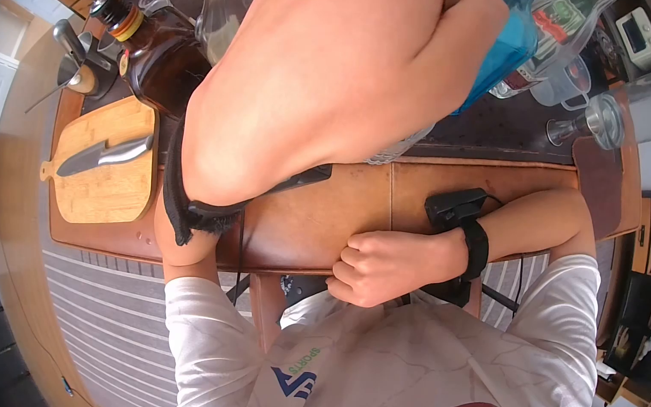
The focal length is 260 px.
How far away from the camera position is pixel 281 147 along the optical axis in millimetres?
79

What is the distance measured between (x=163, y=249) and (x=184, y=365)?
11.8cm

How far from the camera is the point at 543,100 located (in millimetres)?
278

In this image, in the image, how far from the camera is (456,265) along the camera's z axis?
0.239m

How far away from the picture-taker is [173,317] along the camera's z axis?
20.5cm

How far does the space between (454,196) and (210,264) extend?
27.5 centimetres

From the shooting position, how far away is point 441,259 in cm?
24.0

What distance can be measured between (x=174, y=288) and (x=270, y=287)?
1.248ft

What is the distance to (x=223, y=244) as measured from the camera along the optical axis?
29.1 cm

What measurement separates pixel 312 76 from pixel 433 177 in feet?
0.842

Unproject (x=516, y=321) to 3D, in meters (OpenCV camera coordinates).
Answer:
(0.258, 0.167, 0.264)

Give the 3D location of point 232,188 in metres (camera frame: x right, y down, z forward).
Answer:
(-0.032, -0.005, 0.088)

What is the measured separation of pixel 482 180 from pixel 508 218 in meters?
0.066

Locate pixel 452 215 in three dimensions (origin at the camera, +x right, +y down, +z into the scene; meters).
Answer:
(0.132, 0.013, 0.251)

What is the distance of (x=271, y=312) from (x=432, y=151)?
1.621 feet

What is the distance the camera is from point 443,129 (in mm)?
289

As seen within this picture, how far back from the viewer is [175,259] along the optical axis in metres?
0.229

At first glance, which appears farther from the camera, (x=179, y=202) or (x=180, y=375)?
(x=180, y=375)

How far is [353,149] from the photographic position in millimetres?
84
